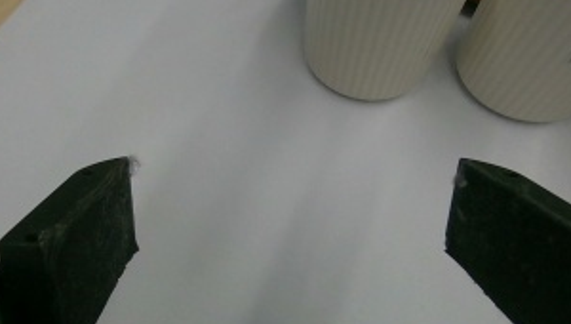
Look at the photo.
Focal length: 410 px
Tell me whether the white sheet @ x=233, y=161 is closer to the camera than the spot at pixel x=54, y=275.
No
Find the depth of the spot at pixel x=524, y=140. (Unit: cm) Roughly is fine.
27 cm
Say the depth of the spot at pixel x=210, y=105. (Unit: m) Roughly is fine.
0.28 m
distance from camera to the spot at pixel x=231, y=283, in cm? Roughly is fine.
23 cm
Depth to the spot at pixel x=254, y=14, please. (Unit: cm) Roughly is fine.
31 cm
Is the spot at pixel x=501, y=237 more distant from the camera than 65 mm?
Yes
